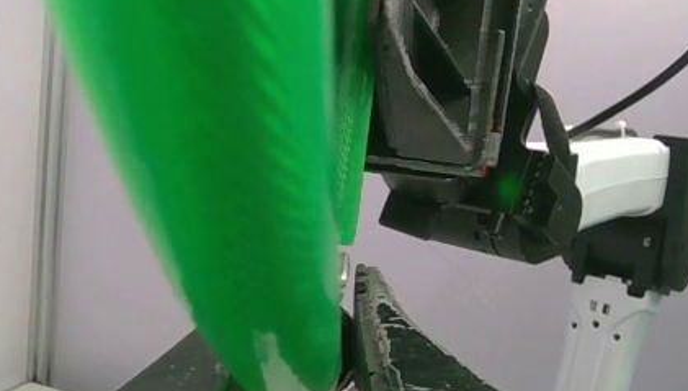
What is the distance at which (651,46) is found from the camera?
828mm

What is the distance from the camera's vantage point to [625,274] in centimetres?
54.3

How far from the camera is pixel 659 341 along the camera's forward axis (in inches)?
33.45

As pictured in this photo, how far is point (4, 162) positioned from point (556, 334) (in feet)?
2.561

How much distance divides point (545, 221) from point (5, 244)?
87.9 cm

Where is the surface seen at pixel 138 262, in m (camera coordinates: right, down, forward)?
(-0.309, 0.100, 1.040)

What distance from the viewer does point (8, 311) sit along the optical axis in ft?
3.350

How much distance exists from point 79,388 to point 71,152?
14.46 inches

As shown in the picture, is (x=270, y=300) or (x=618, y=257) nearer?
(x=270, y=300)

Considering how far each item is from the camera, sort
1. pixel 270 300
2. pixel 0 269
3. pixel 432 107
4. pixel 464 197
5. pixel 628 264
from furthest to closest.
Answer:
pixel 0 269 > pixel 628 264 > pixel 464 197 > pixel 432 107 > pixel 270 300

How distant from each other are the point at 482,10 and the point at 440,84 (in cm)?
3.4

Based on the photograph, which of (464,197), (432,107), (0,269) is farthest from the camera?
(0,269)

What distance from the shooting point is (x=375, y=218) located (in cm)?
93.6

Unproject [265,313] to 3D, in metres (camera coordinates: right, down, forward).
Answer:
(-0.009, 0.013, 0.077)

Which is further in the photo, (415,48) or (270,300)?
(415,48)

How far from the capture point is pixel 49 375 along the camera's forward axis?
43.10 inches

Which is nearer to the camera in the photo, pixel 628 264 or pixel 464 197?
pixel 464 197

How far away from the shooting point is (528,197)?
346mm

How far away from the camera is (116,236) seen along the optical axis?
1046 millimetres

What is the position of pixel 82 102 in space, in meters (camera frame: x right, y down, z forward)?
(-0.395, -0.140, 1.043)

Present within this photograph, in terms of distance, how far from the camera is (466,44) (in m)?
0.230

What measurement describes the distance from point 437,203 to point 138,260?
770 mm

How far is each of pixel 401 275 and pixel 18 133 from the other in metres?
0.580
